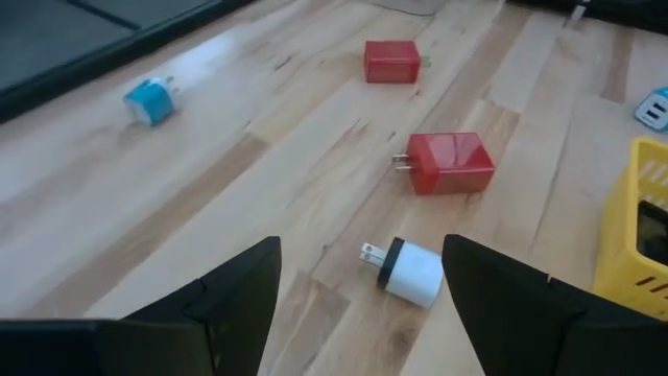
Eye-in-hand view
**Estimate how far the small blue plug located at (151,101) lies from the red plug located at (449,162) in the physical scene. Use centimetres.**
about 26.4 centimetres

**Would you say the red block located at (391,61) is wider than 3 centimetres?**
yep

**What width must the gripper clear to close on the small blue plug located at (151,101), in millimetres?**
about 43 millimetres

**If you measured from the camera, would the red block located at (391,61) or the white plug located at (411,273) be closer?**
the white plug

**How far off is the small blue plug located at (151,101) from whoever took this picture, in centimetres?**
about 30.4 centimetres

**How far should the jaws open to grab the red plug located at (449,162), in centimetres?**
about 6.4 centimetres

